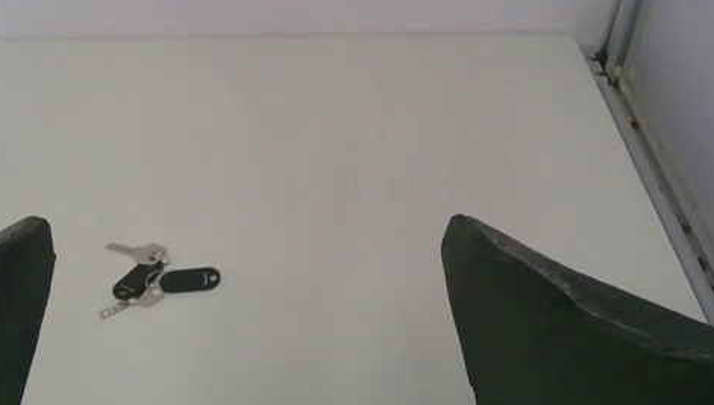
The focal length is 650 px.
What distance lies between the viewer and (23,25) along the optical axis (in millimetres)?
752

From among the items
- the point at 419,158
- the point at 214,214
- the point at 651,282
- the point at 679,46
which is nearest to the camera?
the point at 651,282

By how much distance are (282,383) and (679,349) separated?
395 millimetres

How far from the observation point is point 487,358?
129mm

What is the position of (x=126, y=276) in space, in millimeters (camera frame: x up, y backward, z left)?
(-60, -504, 184)

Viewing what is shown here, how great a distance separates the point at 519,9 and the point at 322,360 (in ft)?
1.599

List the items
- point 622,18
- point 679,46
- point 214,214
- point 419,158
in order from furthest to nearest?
point 622,18, point 679,46, point 419,158, point 214,214

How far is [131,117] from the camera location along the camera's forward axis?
65.4cm

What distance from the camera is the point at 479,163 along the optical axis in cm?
61.6

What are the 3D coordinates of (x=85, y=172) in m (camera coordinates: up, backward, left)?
(0.028, -0.594, 0.261)

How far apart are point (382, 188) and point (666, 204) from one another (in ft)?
0.790

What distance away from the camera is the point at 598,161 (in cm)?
62.0

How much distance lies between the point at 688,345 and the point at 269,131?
577mm

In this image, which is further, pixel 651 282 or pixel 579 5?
pixel 579 5

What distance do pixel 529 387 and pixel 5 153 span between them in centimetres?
63.3

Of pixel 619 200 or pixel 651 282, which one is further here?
pixel 619 200

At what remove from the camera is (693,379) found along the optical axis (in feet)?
0.243

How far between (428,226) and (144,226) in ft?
0.787

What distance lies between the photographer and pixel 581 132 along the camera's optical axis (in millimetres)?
650

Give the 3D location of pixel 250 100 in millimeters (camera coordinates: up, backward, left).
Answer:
(107, -676, 114)

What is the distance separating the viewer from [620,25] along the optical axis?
0.757 m

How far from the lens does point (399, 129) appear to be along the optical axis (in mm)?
648
